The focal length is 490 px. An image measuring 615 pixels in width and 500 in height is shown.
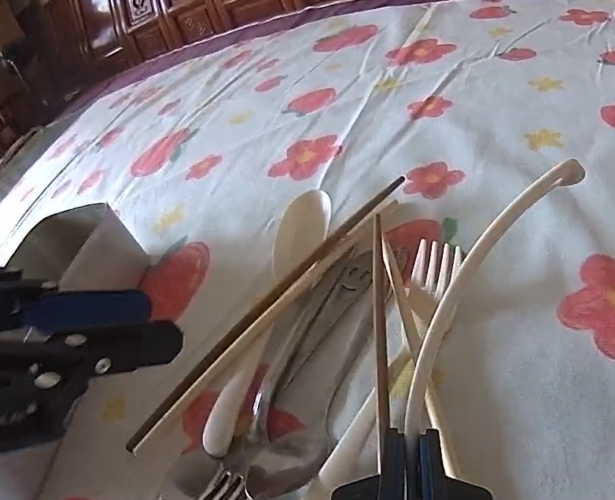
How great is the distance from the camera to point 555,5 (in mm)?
445

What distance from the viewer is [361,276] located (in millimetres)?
245

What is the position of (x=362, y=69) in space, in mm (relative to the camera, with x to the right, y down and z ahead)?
(46, -176, 448)

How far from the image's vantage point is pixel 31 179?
0.72 meters

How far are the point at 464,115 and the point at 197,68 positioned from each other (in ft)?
1.65

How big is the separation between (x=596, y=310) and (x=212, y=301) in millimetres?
205

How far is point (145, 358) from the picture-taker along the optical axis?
0.576 feet

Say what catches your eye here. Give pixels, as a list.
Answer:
- white ladle [452,294]

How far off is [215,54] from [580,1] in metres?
0.54

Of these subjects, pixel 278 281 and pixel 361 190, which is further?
pixel 361 190

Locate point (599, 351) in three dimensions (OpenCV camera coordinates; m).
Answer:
(0.115, 0.038, 0.164)

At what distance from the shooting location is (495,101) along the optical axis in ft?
1.07

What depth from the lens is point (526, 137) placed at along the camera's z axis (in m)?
0.28

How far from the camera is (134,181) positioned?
0.47m

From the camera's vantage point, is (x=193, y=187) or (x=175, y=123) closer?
(x=193, y=187)

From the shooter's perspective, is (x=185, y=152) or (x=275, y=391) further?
(x=185, y=152)

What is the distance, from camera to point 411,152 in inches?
12.21

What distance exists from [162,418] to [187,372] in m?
0.03
